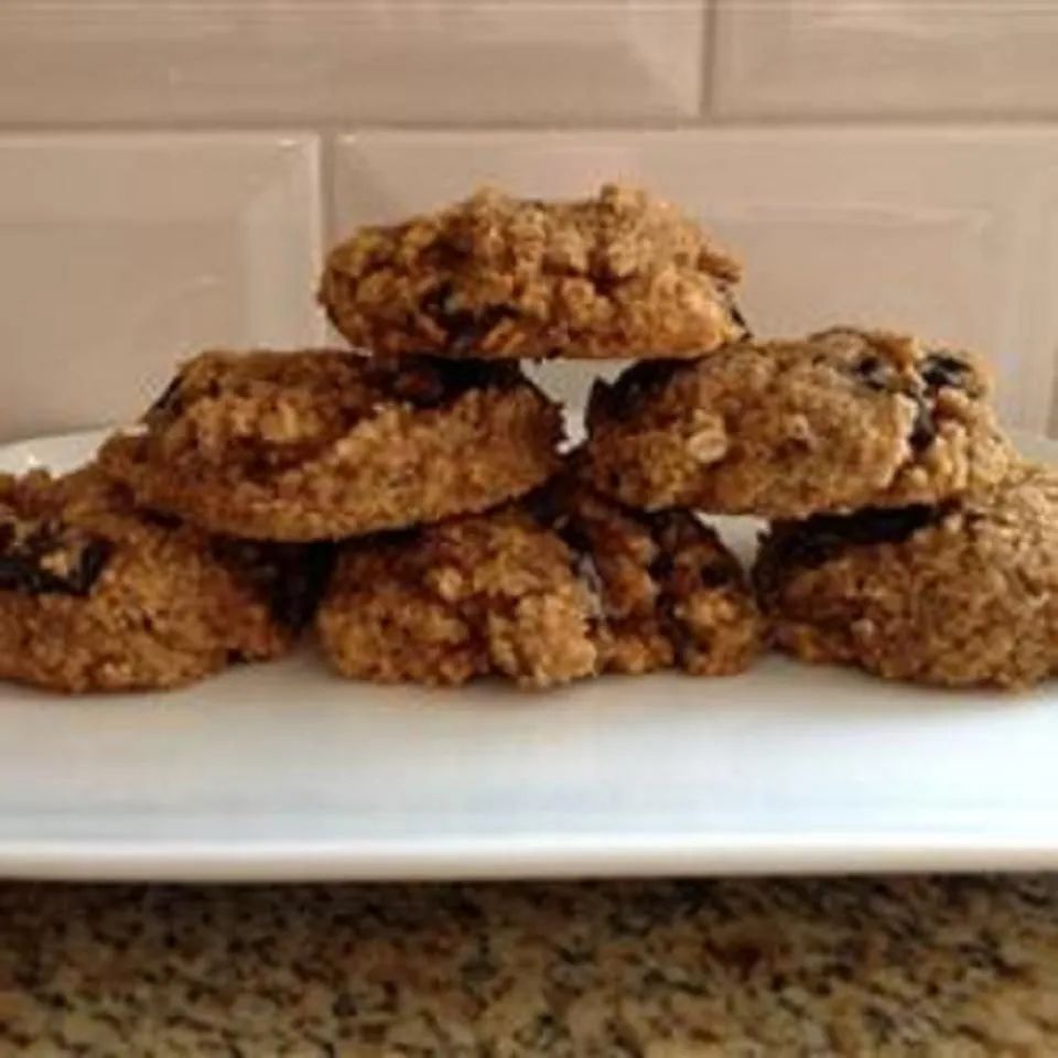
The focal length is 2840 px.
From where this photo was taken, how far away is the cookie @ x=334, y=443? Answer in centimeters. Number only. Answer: 41.4
